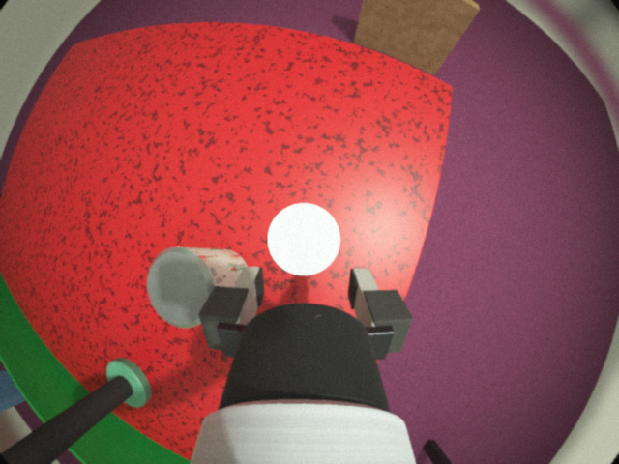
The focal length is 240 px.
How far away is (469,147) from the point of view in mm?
1088

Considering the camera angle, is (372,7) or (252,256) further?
(372,7)

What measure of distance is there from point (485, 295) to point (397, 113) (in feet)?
3.98

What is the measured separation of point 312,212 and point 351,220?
49 millimetres

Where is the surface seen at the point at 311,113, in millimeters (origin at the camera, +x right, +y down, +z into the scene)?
(3, -165, 302)

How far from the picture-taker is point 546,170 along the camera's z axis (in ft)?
3.60

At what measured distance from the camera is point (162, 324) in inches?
10.78

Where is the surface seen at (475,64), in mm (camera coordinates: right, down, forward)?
(1262, -1277, 1160)

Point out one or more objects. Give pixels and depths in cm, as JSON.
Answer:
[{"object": "coaster", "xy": [304, 239], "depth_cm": 28.3}, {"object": "can", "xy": [189, 281], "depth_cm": 16.1}]

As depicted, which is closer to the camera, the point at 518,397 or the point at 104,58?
the point at 104,58

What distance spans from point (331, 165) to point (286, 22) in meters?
1.59

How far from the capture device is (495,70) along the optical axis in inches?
45.93

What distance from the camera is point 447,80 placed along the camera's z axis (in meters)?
1.13

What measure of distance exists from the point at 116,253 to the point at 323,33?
1.62 m

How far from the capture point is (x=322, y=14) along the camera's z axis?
1164mm

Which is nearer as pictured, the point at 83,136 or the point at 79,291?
the point at 79,291

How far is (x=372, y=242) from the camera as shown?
0.29m

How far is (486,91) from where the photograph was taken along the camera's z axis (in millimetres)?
1136
